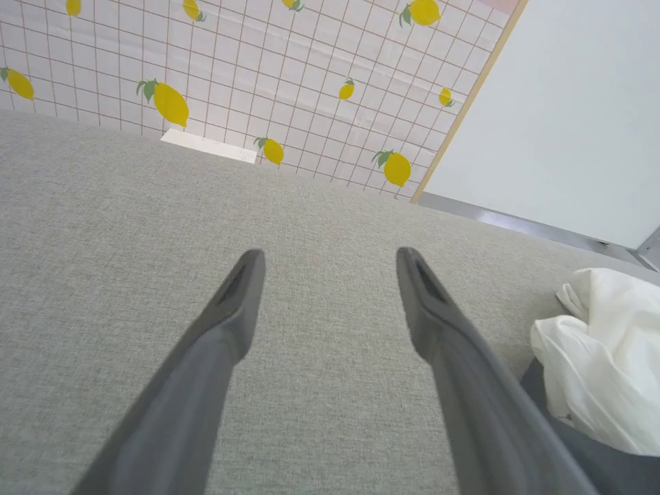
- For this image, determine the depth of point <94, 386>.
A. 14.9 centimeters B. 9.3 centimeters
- A. 14.9 centimeters
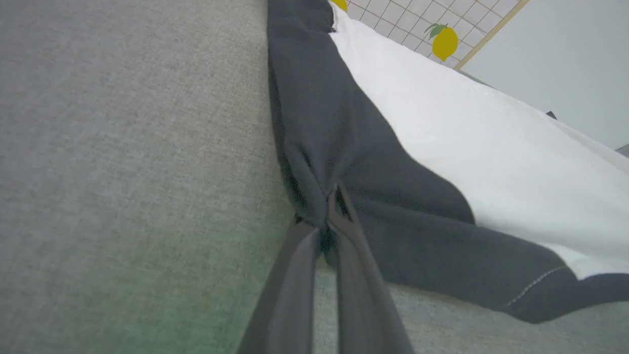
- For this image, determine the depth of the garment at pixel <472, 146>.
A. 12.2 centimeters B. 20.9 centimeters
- B. 20.9 centimeters
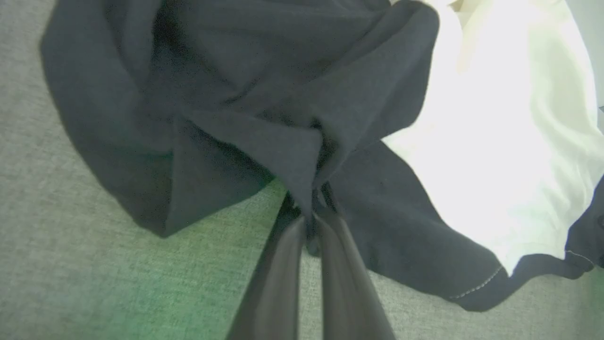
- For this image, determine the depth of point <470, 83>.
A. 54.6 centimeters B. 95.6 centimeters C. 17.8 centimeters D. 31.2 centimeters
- C. 17.8 centimeters
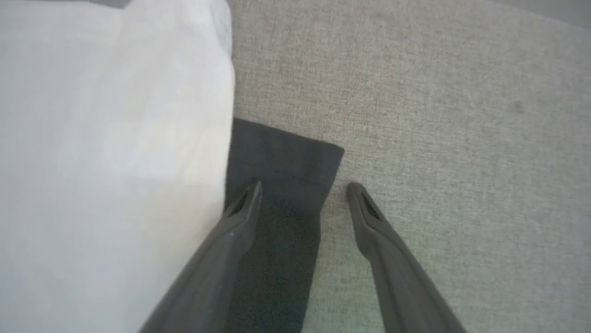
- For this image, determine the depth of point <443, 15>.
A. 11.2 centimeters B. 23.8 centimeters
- A. 11.2 centimeters
